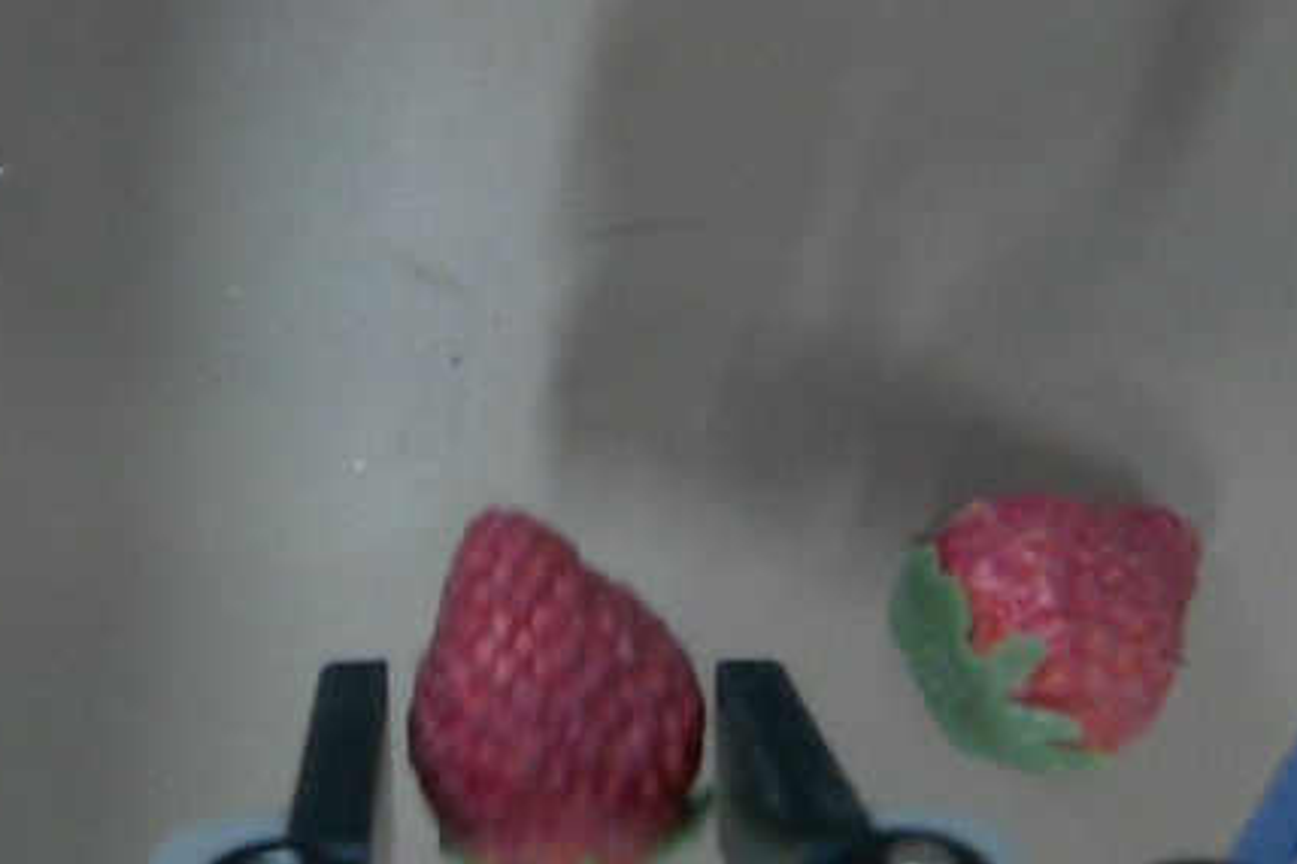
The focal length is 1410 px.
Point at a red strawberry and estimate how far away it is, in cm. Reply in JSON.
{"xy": [556, 698], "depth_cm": 13.5}
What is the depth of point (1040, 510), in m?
0.160
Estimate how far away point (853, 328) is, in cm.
17.0
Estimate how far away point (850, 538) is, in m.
0.181
